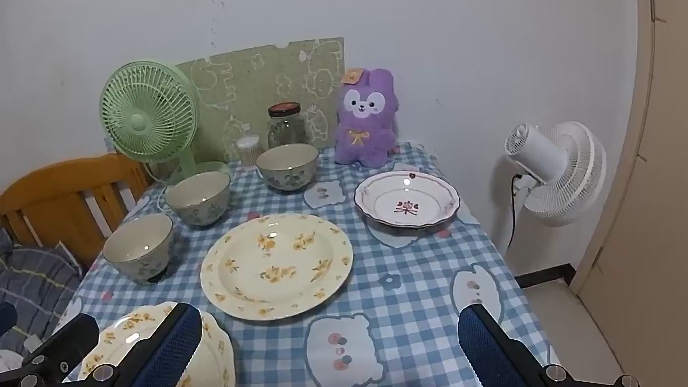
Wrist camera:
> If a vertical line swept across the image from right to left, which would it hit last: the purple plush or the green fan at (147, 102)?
the green fan
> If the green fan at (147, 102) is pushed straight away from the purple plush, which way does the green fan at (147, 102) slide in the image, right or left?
left
